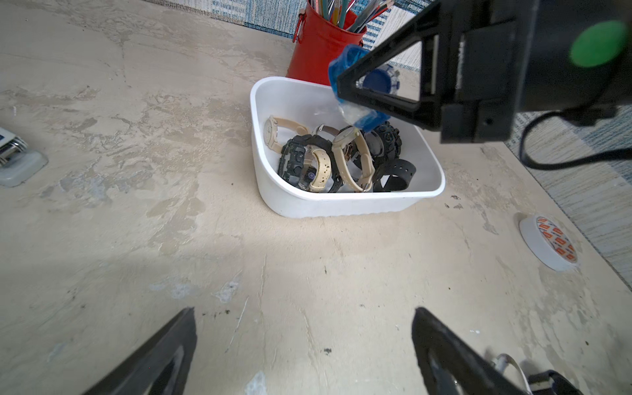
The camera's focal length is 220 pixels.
In the end effector frame, the vertical misalignment between the approach axis and the storage box located at (303, 102) is 0.055 meters up.
Moving straight along its axis, the tool tip reaches the level of the storage box located at (303, 102) after 0.250 meters.
In the left-right direction, the storage box located at (303, 102) is displaced from the claw by 0.002 meters left.
